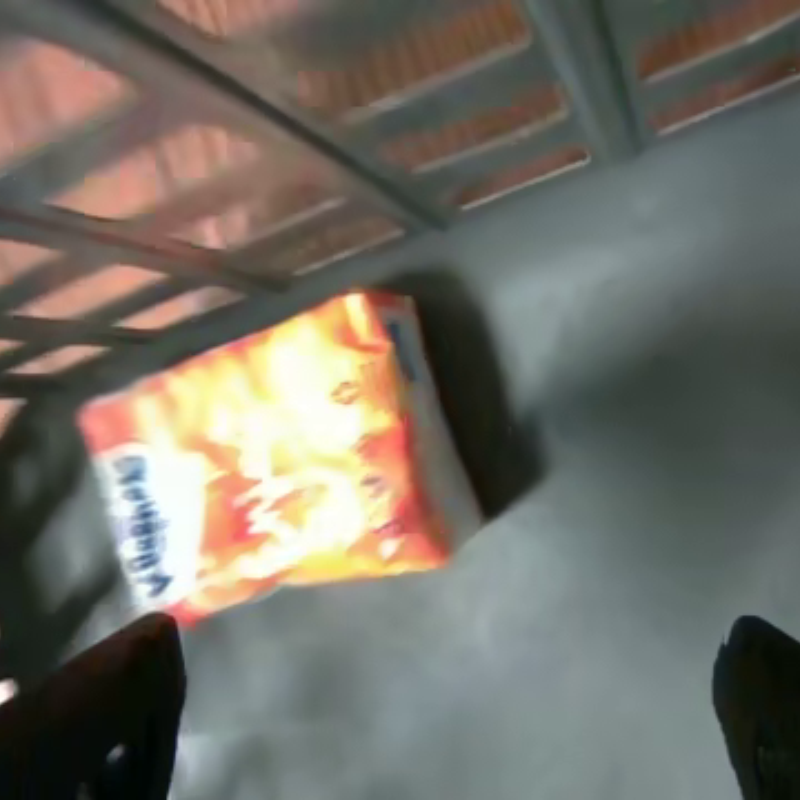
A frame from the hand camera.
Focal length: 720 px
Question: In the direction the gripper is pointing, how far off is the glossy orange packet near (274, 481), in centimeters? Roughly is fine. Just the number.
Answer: 5

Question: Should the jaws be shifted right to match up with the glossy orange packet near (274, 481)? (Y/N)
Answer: N

